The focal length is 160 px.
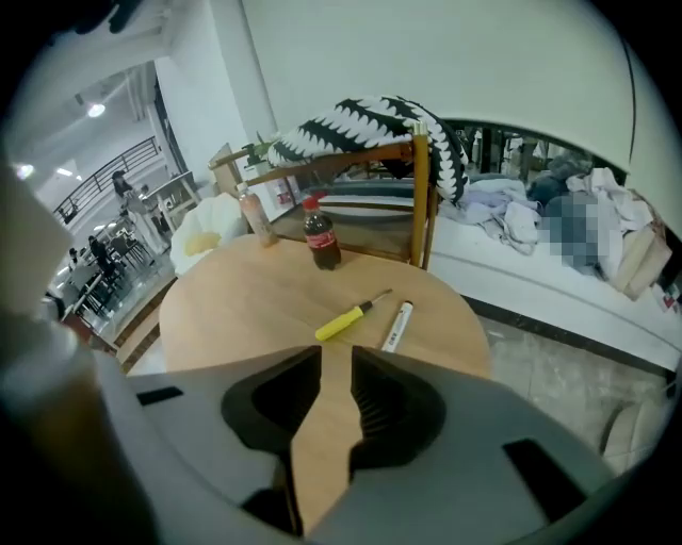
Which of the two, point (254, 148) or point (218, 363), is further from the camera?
point (254, 148)

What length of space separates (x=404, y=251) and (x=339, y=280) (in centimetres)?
16.8

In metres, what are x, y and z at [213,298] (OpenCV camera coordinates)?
(-0.357, 0.081, 0.389)

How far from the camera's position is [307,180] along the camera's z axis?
1.16m

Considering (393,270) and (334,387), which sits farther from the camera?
(393,270)

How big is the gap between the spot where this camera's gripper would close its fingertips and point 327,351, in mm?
143

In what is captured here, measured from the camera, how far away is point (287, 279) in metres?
0.38

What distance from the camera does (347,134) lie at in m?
0.21

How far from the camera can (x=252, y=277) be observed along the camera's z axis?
422mm

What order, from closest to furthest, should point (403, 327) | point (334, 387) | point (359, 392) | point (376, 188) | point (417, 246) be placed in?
point (359, 392) → point (334, 387) → point (403, 327) → point (417, 246) → point (376, 188)

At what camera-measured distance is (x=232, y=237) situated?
1.16 meters

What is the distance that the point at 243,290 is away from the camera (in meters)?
0.39

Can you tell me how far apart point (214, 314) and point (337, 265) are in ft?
1.09

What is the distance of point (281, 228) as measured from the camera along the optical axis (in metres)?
0.67

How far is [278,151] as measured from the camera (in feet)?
0.92

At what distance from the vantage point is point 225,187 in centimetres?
130.0

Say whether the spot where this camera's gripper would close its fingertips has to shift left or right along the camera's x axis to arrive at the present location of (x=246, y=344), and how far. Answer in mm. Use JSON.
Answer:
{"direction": "left", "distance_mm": 166}

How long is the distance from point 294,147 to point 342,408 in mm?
419

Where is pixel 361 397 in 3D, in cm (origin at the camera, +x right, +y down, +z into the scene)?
(1.4, 8.1, 8.6)

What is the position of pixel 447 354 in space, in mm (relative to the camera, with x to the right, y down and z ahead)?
(149, 117, 183)

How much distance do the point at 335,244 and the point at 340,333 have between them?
0.588 feet

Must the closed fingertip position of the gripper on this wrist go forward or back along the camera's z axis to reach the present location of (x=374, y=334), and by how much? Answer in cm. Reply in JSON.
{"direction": "forward", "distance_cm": 12.8}

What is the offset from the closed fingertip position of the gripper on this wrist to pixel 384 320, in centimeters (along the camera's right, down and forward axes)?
(7.9, 2.9, 14.2)

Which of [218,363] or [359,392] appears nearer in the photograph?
[359,392]

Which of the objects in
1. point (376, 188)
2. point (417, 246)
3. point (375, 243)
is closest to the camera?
point (417, 246)

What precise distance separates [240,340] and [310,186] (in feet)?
3.98
